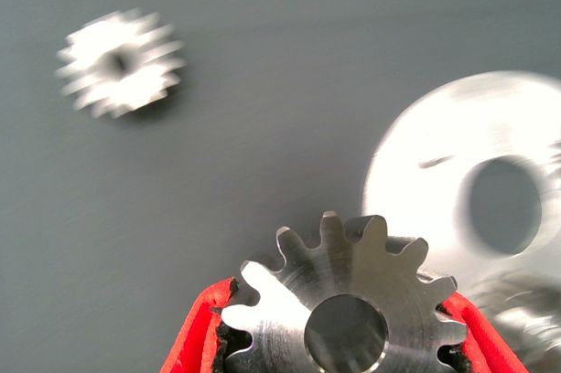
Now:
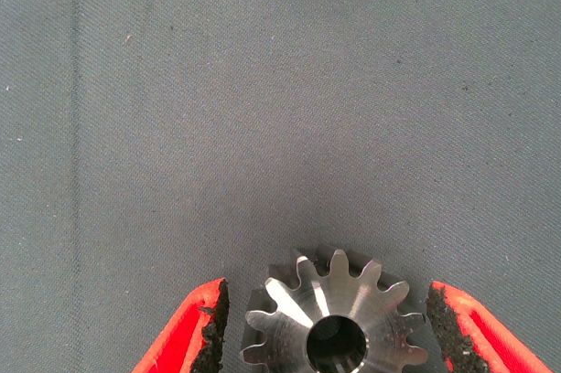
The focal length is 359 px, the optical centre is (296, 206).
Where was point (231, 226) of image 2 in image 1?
[125, 326]
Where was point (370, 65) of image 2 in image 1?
[218, 199]
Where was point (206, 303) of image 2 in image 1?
on the gripper
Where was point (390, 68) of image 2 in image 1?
[234, 199]
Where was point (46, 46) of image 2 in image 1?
out of view
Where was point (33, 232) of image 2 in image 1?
out of view
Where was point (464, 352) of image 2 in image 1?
on the gripper
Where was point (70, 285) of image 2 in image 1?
out of view
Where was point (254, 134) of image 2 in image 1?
[136, 259]
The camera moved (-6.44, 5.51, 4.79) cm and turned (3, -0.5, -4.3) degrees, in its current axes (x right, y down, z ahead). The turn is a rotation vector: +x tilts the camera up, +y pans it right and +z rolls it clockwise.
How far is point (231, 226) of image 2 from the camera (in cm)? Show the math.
Same point in image 1: (125, 326)
Lens distortion: small
Without the rotation = (125, 326) rotated by (-3, 0.5, 4.3) degrees = (116, 333)
Parallax in x = 116 - 231 = -115 px
Pixels from centre = 116 - 296 = -180 px
Depth = (focal length · move right - pixels from centre · move ahead) / parallax = (359 · (-6.44) - (-180) · 4.79) / (-115) = (-2311.96 - (-862.2)) / (-115) = -1449.76 / (-115) = 12.6 cm
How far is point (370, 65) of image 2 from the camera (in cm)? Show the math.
Same point in image 1: (218, 199)
Lens distortion: small
Without the rotation = (218, 199) rotated by (-3, 0.5, 4.3) degrees = (221, 212)
Parallax in x = 221 - 370 = -149 px
Pixels from centre = 221 - 296 = -75 px
Depth = (focal length · move right - pixels from centre · move ahead) / parallax = (359 · (-6.44) - (-75) · 4.79) / (-149) = (-2311.96 - (-359.25)) / (-149) = -1952.71 / (-149) = 13.1 cm
